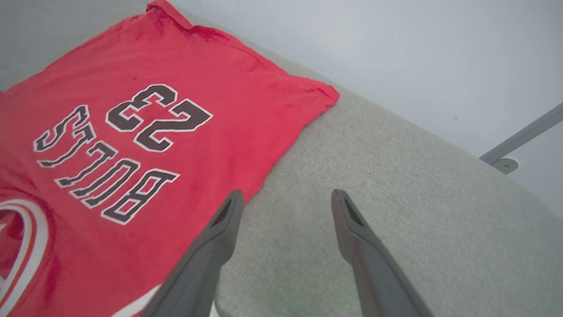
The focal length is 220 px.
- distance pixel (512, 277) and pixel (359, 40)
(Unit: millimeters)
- 422 mm.
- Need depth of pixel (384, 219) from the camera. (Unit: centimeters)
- 23.8 cm.
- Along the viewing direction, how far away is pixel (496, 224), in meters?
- 0.260 m.
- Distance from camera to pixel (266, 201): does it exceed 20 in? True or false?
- False.
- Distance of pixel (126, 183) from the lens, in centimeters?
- 21.5 cm.
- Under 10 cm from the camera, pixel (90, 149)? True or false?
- False.
